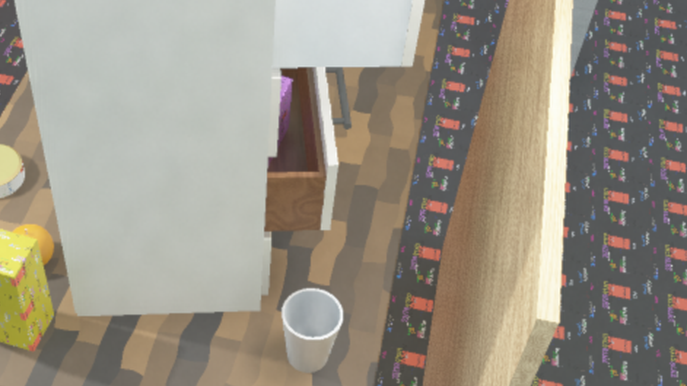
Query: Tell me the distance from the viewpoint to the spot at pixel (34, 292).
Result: 4.0ft
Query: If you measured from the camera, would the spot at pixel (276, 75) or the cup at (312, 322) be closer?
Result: the spot at pixel (276, 75)
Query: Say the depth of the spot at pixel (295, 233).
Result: 4.7ft
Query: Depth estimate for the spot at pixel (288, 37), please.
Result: 3.3ft
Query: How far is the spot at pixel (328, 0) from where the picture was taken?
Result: 3.2ft
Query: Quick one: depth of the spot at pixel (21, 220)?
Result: 4.6ft
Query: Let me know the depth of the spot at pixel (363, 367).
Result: 4.3ft
